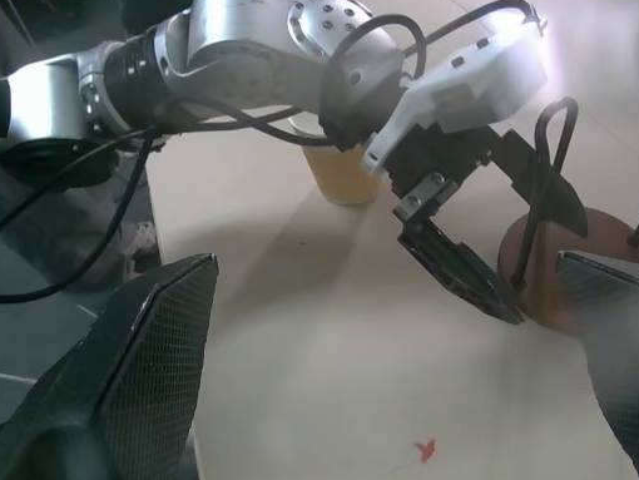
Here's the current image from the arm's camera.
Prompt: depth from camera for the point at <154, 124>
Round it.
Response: About 31 centimetres

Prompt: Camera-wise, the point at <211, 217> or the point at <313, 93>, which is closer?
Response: The point at <313, 93>

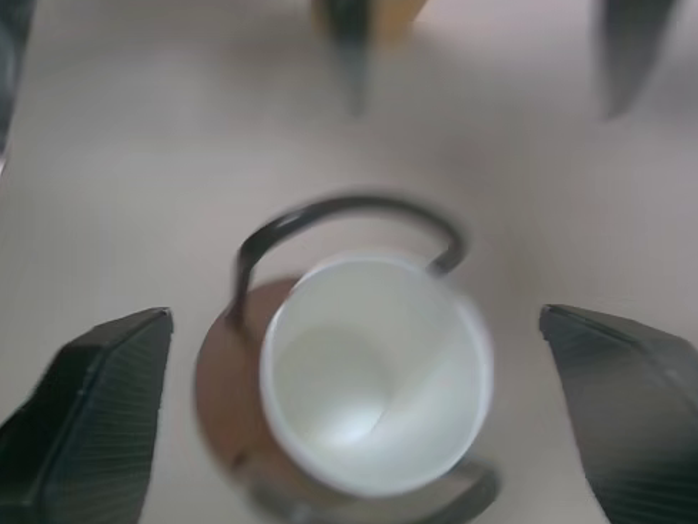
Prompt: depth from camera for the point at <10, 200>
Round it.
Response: About 27 centimetres

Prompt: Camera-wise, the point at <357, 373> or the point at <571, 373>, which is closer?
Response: The point at <571, 373>

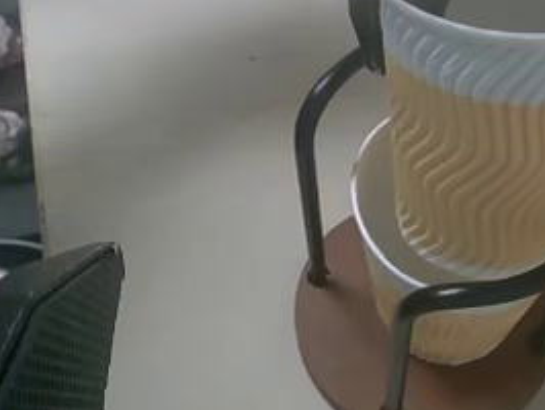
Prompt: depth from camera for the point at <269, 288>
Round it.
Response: About 34 centimetres

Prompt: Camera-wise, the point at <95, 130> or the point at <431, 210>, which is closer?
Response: The point at <431, 210>

